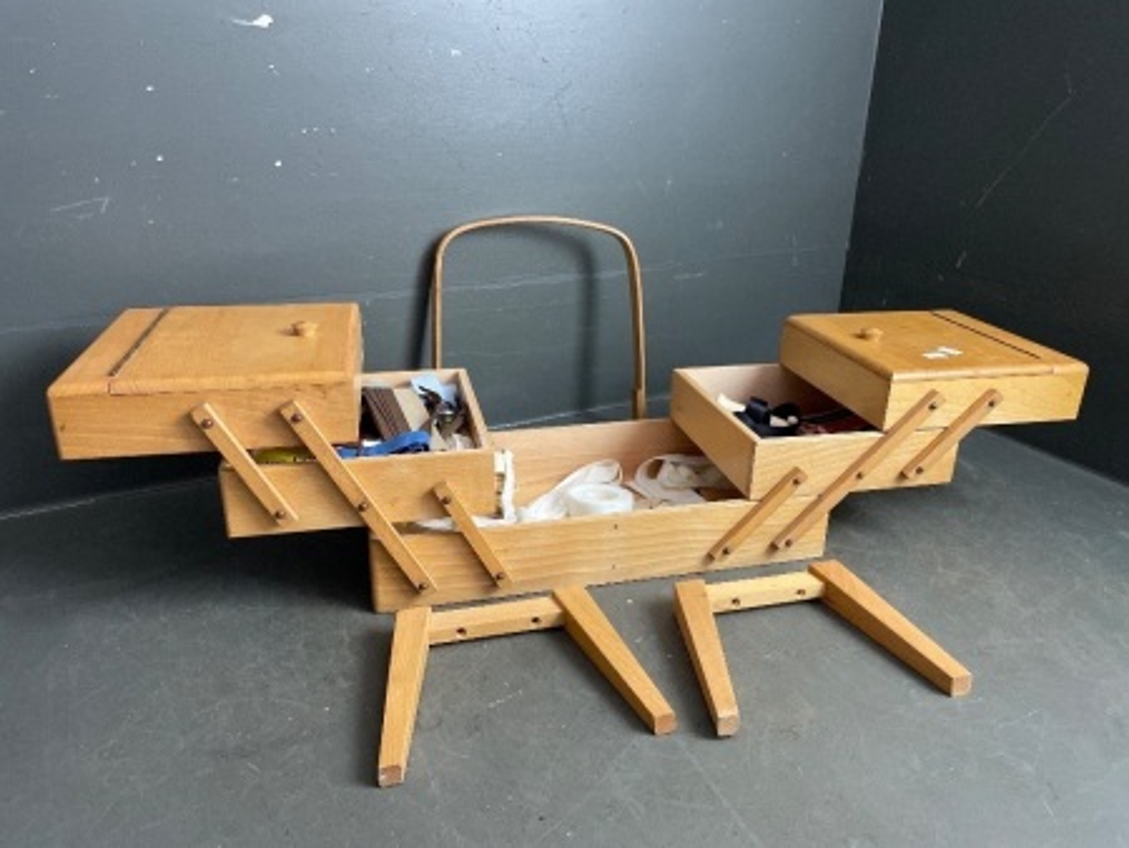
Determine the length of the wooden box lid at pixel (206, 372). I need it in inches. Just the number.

10.6

